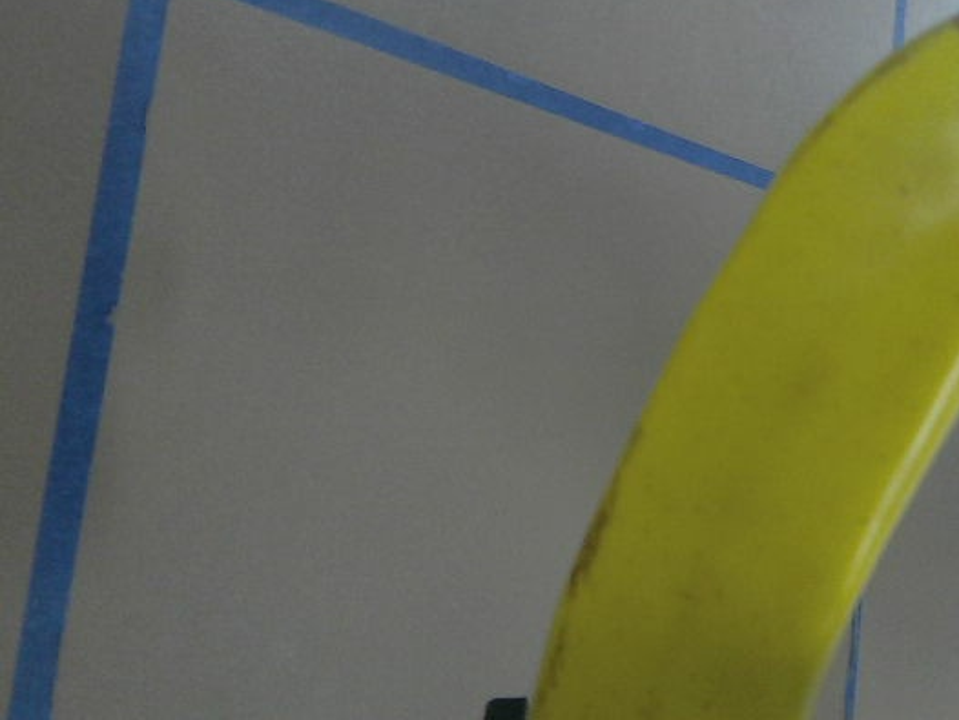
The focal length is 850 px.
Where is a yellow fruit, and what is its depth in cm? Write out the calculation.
Location: (845, 336)
Opposite edges: (696, 313), (940, 440)
Size in pixels = √((940 - 696)² + (440 - 313)²) = 275 px
True size ≈ 3.4 cm
Distance from the camera = focal length · true size / size in pixels = 850 · 3.4 / 275 = 10.5 cm
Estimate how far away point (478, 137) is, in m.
0.314
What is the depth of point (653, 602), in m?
0.103
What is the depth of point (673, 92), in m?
0.382
